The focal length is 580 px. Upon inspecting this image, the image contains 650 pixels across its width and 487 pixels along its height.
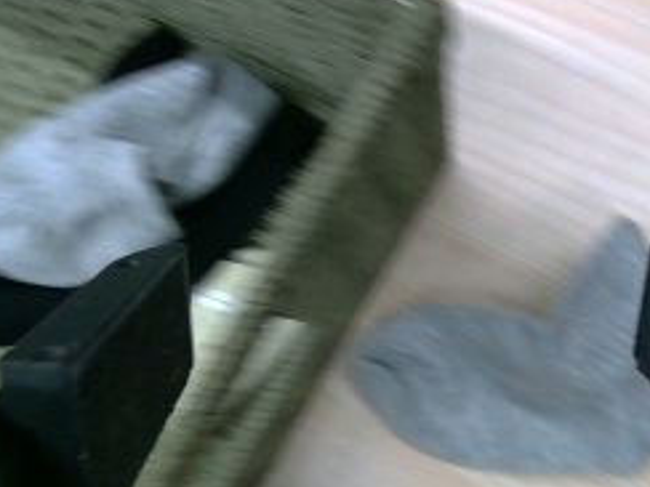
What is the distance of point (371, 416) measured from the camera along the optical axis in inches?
9.49

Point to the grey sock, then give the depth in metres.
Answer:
(520, 387), 0.227 metres

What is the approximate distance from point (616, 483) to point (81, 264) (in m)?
0.216

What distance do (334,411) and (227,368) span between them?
12.0cm

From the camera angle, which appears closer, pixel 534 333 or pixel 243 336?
pixel 243 336

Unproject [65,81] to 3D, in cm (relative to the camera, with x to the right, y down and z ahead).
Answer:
(-12.9, -8.1, 29.7)

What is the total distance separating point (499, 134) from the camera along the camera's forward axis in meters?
0.243

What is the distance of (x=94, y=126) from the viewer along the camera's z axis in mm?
216

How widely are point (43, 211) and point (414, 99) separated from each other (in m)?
0.134

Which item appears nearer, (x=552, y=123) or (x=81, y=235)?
(x=81, y=235)

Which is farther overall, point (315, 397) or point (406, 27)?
point (315, 397)

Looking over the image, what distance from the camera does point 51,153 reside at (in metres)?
0.213

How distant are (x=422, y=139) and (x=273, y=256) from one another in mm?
76

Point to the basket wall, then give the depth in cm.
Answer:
(387, 145), 15.3 cm

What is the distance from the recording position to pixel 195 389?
135mm

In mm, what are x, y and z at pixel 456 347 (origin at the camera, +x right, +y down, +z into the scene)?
(55, 43, 235)

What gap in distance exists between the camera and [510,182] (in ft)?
0.786

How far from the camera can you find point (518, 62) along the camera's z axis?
245 millimetres

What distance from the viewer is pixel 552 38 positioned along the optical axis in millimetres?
243
